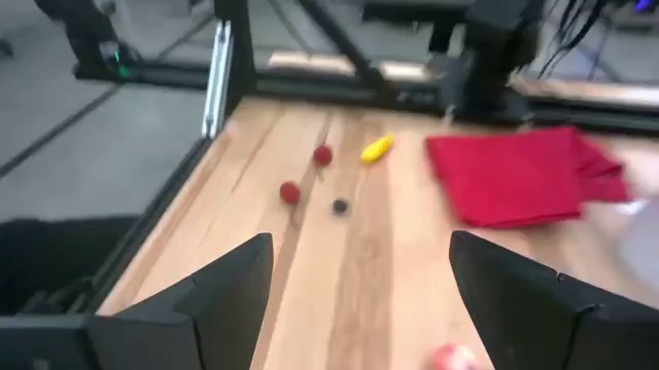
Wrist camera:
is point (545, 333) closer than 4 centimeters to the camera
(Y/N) N
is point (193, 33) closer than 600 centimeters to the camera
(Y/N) Y
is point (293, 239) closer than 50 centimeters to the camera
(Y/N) Y
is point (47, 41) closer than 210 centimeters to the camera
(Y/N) N
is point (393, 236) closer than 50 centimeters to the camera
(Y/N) Y
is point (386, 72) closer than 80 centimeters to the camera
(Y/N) Y
